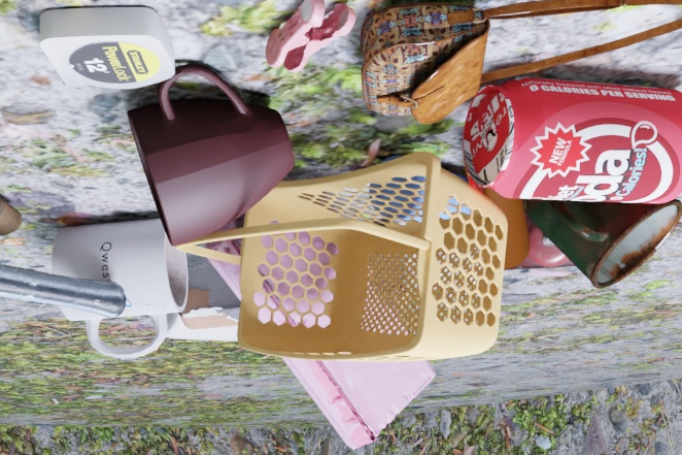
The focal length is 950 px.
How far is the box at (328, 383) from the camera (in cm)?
79.1
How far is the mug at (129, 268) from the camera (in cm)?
82.9
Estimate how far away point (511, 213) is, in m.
0.70
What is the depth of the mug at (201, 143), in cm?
57.9
